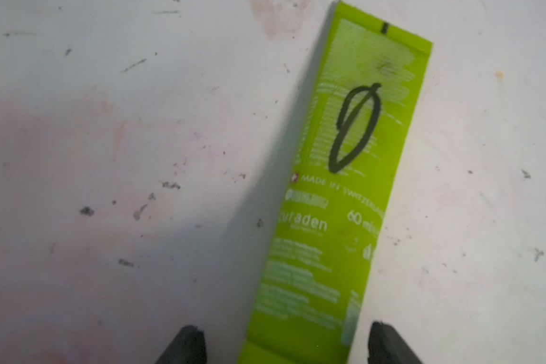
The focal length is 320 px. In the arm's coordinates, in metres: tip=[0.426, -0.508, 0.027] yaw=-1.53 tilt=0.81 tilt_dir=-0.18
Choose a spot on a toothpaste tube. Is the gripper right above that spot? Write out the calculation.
Toothpaste tube: pixel (348, 159)
Spot straight below the gripper: (286, 324)
Offset right in the image ≈ 0.022 m
Offset up in the image ≈ 0.048 m
Image right, in the arm's axes = (cos(yaw), sin(yaw)) = (cos(-1.53), sin(-1.53)) = (0.041, -0.999)
Image up, in the arm's axes = (-sin(yaw), cos(yaw)) = (0.999, 0.041)
Move = offset right * image right + offset up * image up = 0.022 * (0.041, -0.999) + 0.048 * (0.999, 0.041) = (0.049, -0.020) m
Goal = tip + move = (0.426, -0.508) + (0.049, -0.020) = (0.475, -0.528) m
Distance to move = sqrt(0.049^2 + (-0.020)^2) = 0.053 m
Lined up (within 0.02 m)? 0.053 >= 0.02, so no
